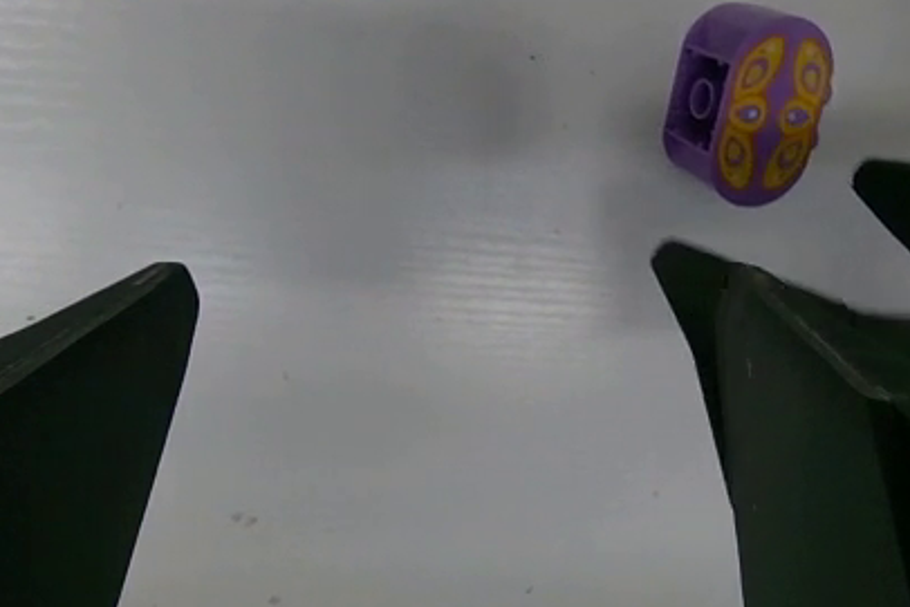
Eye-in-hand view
fingertip plane to the purple lego (cm)	12.1
required lateral move for the purple lego	right
